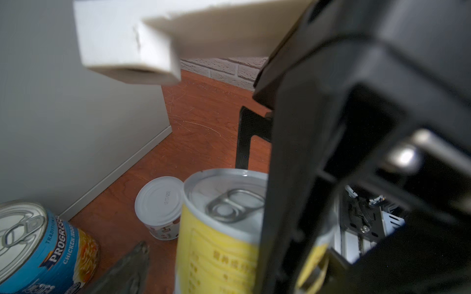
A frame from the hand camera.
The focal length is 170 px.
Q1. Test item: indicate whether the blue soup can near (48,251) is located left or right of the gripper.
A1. left

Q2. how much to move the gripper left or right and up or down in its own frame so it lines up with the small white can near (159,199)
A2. left: 10.5 centimeters / down: 8.2 centimeters

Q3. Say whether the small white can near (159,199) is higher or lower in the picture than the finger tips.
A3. higher

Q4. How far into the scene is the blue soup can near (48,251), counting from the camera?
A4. 16.7 centimeters

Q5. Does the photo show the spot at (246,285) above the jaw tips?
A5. no

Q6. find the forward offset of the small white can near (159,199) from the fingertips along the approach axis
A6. 13.3 centimeters

